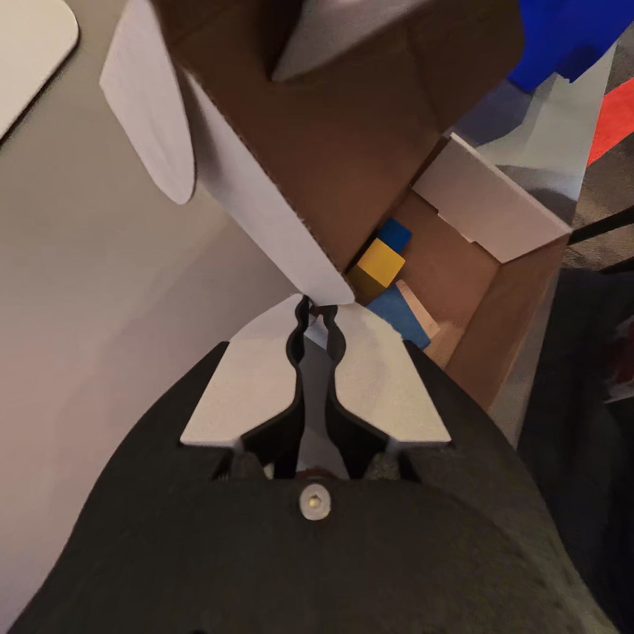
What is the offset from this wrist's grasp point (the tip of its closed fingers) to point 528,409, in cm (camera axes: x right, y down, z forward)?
(17.1, 8.6, 7.3)

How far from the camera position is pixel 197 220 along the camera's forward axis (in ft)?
0.602

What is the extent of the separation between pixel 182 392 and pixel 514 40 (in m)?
0.227

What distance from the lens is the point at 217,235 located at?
18.5 cm

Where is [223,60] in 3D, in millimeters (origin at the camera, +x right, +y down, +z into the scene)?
(-26, -70, 73)

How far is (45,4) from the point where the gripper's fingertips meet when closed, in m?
0.274

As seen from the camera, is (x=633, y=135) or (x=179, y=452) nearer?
(x=179, y=452)

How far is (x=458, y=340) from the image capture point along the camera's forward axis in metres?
0.206

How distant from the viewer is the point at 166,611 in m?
0.038

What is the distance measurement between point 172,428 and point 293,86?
12.3 centimetres

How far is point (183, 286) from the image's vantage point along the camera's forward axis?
176 millimetres

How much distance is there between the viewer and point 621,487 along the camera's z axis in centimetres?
18.3

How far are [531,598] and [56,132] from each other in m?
0.289

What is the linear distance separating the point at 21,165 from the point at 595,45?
0.429 metres

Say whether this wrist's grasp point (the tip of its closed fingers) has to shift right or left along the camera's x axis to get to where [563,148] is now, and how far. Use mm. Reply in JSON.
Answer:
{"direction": "right", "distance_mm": 247}

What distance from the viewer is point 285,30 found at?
0.083 metres

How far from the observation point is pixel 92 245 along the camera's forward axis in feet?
0.551

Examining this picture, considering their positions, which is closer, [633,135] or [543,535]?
[543,535]

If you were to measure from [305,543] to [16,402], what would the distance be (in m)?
0.196

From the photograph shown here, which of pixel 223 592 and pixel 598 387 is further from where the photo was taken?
pixel 598 387

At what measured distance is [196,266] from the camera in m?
0.179

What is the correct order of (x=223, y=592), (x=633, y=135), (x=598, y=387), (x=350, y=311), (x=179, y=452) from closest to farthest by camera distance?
(x=223, y=592)
(x=179, y=452)
(x=350, y=311)
(x=598, y=387)
(x=633, y=135)

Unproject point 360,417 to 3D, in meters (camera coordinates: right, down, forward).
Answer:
(0.011, 0.026, 0.068)

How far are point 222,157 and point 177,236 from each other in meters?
0.128

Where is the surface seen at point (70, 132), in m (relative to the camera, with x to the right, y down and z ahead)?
(-0.161, -0.121, 0.174)

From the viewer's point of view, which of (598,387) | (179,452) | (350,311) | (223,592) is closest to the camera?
(223,592)

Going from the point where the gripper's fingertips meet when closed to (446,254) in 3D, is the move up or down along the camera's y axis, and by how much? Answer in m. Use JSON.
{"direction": "up", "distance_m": 0.040}
